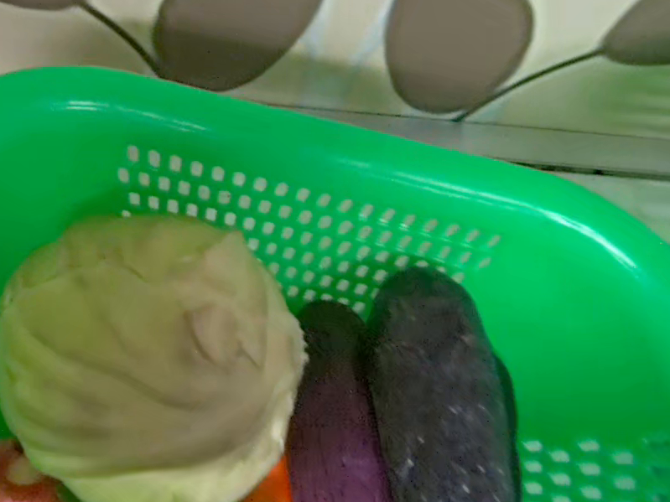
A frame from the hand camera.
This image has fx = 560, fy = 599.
(1) I want to know how far point (x=17, y=226) is from the green cabbage at (x=144, y=369).
Solution: 3.1 inches
(2) I want to know how far point (x=584, y=202) is from point (x=220, y=466).
Solution: 5.4 inches
(3) I want to know how far point (x=5, y=33) is from point (x=5, y=380).
Solution: 6.9 inches
(4) I want to know how far point (x=657, y=322) is from point (x=52, y=89).
Solution: 7.7 inches
